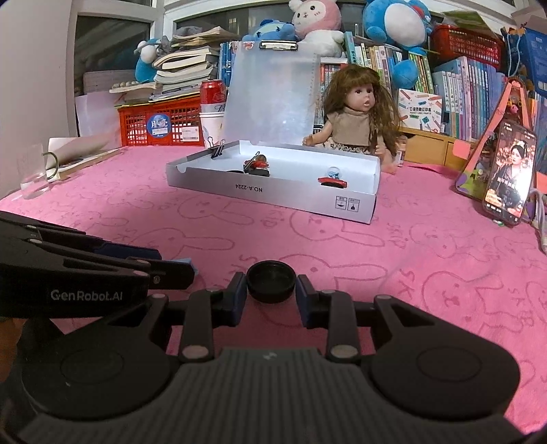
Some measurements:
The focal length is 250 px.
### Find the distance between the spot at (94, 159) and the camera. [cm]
The camera is 54.8cm from the spot at (94, 159).

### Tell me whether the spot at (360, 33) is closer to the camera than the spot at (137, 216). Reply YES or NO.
NO

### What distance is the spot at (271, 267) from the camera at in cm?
Approximately 16.4cm.

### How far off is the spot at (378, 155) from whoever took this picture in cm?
45.4cm.

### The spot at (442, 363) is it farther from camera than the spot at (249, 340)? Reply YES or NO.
NO

